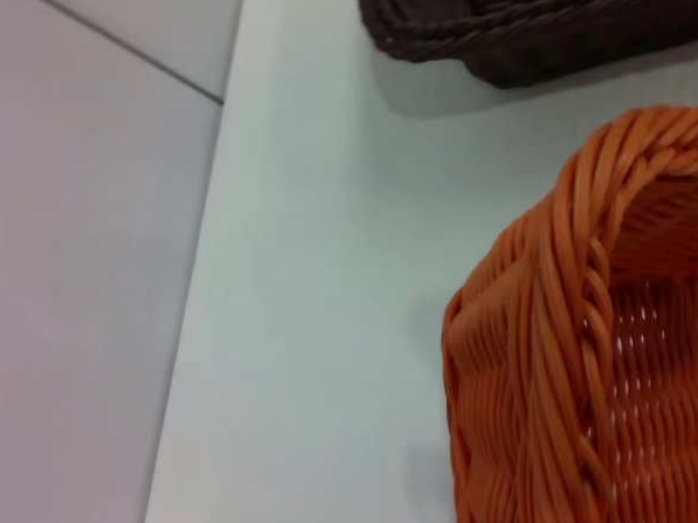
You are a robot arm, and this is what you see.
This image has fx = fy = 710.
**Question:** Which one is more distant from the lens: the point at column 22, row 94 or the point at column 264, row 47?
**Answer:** point at column 264, row 47

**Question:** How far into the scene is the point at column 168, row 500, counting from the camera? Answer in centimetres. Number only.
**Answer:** 49.6

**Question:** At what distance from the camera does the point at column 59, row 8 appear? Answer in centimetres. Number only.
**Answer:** 39.9

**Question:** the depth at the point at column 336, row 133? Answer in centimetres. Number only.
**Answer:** 47.6

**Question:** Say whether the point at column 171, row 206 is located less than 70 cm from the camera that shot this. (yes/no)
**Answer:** yes

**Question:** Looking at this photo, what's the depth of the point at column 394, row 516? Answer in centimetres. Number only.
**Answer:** 41.4

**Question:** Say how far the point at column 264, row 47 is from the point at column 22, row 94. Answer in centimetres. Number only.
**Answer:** 18.6

